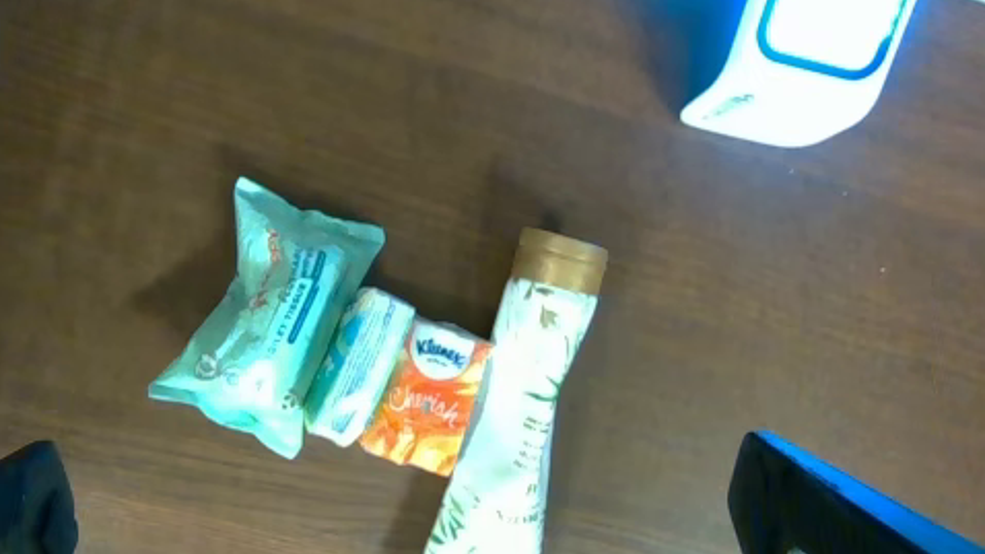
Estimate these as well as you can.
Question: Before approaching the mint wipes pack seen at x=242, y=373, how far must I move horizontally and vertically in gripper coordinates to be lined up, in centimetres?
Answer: left: 7.8, then down: 12.7

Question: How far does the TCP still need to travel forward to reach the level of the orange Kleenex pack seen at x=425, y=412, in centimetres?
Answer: 20.1

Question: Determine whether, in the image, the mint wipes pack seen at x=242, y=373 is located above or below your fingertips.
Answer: above

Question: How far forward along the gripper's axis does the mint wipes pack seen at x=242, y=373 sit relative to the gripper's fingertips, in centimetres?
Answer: 18.7

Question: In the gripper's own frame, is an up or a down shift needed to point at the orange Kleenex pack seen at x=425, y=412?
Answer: down

